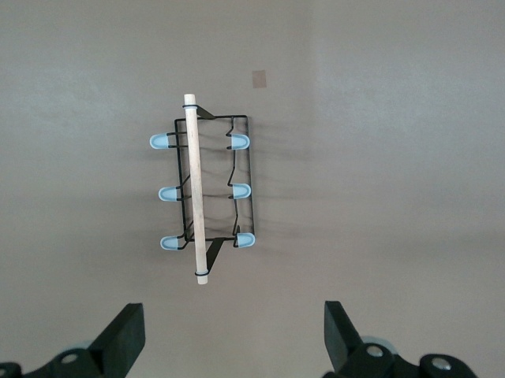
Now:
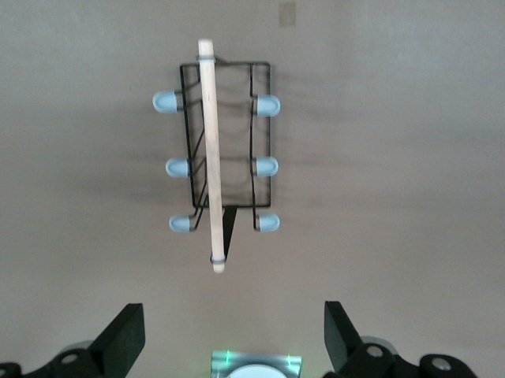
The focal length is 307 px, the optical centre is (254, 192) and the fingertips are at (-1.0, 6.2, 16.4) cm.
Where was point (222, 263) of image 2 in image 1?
[206, 276]
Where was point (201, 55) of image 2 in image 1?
[186, 104]
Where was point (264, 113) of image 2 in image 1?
[237, 147]
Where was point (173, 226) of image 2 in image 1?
[163, 245]
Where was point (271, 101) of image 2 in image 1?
[242, 138]
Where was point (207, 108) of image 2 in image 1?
[190, 142]
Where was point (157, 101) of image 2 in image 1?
[153, 140]
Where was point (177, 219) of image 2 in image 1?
[167, 239]
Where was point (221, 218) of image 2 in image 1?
[203, 234]
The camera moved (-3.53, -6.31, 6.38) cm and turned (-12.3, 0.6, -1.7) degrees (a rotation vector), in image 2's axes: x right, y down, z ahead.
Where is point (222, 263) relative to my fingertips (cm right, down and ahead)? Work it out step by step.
In image 1: (206, 276)
Lens distortion: small
Without the rotation = (206, 276) rotated by (12.3, -0.6, 1.7) degrees = (203, 207)
Shift in y = 207 − 263 = -56 px
Pixels from centre = 207 − 192 = 15 px
Depth = (focal length × move down − pixels from centre × move ahead) ÷ shift = (307 × (-6.31) − 15 × 6.38) ÷ (-56) = (-1937.17 − 95.7) ÷ (-56) = -2032.87 ÷ (-56) = 36.3 cm
Right of the camera = (x − centre x) × depth ÷ focal length = (222 − 254) × 36.3 ÷ 307 = -3.8 cm
Down from the camera = (y − centre y) × depth ÷ focal length = (263 − 192) × 36.3 ÷ 307 = 8.4 cm
From the fingertips = (right, down, depth) − fingertips = (-3.8, 8.4, 36.3) − (-1.0, 6.2, 16.4) = (-2.8, 2.2, 19.9) cm
Between the fingers? no
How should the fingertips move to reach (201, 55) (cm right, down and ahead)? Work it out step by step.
In image 1: (186, 104)
Lens distortion: small
Without the rotation = (186, 104) rotated by (12.3, -0.6, 1.7) degrees = (180, 24)
Shift in y = 24 − 55 = -31 px
Pixels from centre = 24 − 192 = -168 px
Depth = (focal length × move down − pixels from centre × move ahead) ÷ shift = (307 × (-6.31) − (-168) × 6.38) ÷ (-31) = (-1937.17 − (-1071.84)) ÷ (-31) = -865.33 ÷ (-31) = 27.9 cm
Right of the camera ≈ -4.9 cm
Down from the camera ≈ -12.6 cm
From the fingertips = (right, down, depth) − fingertips = (-4.9, -12.6, 27.9) − (-1.0, 6.2, 16.4) = (-3.9, -18.8, 11.5) cm
Between the fingers? no
